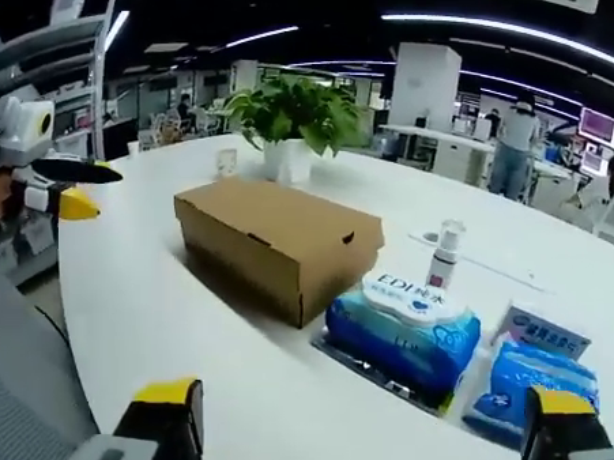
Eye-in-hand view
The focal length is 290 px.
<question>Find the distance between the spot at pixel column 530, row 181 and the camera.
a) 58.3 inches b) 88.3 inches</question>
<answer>b)</answer>
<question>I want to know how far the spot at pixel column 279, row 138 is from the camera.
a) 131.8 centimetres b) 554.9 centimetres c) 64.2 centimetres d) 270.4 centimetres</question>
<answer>c)</answer>
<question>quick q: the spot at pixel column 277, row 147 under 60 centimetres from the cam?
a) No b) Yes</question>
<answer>a)</answer>
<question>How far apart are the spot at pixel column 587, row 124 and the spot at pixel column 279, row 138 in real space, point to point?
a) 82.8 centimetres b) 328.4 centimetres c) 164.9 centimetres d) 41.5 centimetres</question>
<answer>b)</answer>
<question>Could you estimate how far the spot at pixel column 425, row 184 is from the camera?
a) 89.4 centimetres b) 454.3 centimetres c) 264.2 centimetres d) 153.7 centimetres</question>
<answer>a)</answer>
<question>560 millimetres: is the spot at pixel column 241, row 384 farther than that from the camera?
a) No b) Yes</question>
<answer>a)</answer>
